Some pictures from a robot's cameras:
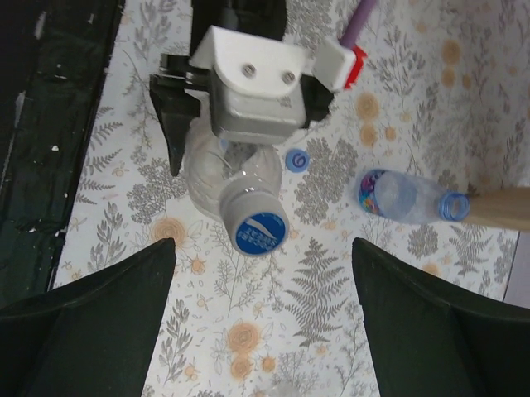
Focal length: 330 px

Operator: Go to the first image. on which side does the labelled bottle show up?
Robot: right
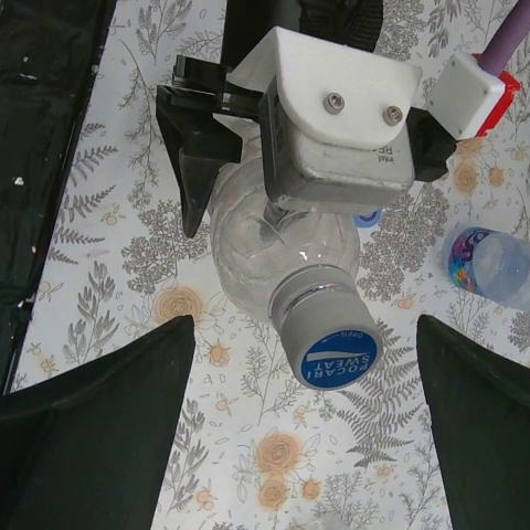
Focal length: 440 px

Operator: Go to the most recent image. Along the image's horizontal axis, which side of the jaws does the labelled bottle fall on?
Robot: right
